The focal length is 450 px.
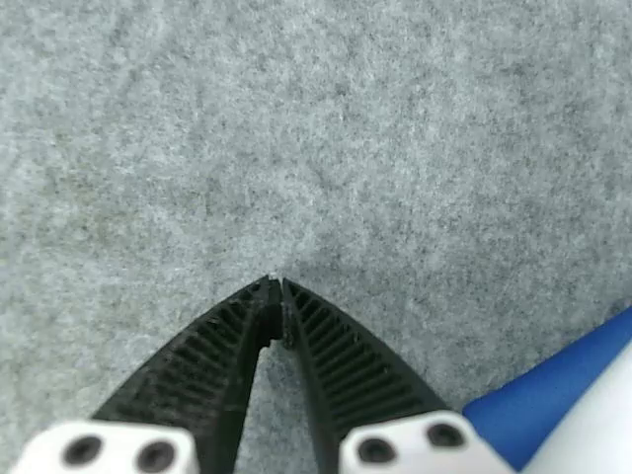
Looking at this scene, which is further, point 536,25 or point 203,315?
point 536,25

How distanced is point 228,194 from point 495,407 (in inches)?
3.81

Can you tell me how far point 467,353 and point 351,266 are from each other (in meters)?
0.044

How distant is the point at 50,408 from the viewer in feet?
0.421

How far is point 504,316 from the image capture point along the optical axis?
13.9 centimetres

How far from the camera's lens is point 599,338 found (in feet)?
0.412

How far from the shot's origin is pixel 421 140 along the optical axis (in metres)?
0.140

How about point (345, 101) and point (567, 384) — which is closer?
point (567, 384)

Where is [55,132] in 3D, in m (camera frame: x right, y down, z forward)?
(-0.075, -0.029, 0.133)

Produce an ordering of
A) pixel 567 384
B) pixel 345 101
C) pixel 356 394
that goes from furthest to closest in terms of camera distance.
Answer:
pixel 345 101, pixel 567 384, pixel 356 394

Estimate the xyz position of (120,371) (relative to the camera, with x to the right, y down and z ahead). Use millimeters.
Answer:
(-55, 41, 130)

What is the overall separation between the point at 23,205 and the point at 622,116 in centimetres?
18.7

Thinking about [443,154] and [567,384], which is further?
[443,154]

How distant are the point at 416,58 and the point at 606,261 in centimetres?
8.7

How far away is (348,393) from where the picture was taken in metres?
0.088

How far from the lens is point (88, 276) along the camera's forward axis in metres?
0.131

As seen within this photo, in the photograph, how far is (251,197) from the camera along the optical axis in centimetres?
13.5

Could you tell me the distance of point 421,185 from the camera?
5.48 inches

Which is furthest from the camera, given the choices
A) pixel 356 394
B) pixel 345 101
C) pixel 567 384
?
pixel 345 101

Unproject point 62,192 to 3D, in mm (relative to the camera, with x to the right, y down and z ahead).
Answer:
(-73, -11, 132)

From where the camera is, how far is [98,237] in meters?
0.132

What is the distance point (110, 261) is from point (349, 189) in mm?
74

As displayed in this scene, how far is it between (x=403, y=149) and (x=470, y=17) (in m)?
0.048
